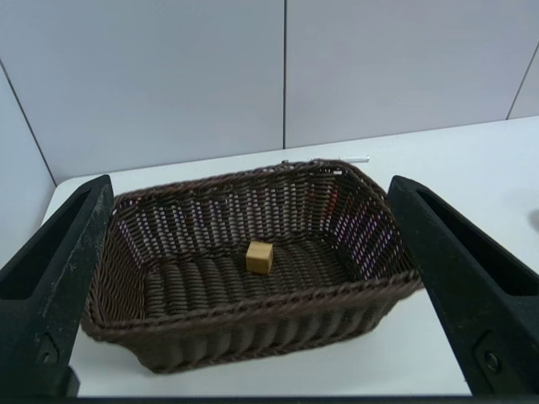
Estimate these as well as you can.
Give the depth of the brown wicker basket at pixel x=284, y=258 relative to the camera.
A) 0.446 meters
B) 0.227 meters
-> A
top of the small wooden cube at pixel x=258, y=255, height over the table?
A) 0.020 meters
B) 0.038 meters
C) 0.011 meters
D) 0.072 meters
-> B
